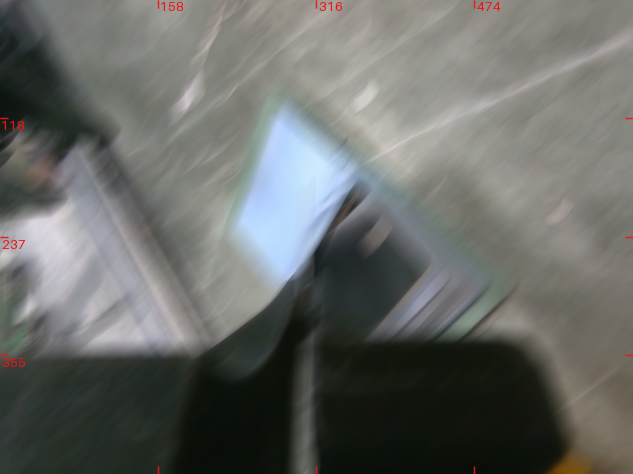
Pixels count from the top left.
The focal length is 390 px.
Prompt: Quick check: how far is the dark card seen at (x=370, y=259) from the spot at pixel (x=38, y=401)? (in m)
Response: About 0.153 m

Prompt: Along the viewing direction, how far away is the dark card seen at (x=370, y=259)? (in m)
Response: About 0.178 m

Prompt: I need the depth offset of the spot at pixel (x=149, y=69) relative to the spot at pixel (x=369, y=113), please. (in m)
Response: About 0.116 m

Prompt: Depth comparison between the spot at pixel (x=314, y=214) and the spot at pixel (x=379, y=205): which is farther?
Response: The spot at pixel (x=314, y=214)

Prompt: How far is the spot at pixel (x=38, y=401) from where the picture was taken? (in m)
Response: About 0.031 m

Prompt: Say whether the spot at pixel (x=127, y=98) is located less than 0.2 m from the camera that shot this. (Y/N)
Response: N

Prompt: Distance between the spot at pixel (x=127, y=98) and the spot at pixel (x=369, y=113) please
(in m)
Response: About 0.248 m

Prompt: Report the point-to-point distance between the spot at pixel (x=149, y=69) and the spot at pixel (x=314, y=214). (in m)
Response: About 0.201 m

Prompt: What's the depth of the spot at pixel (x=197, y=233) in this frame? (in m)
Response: About 0.305 m

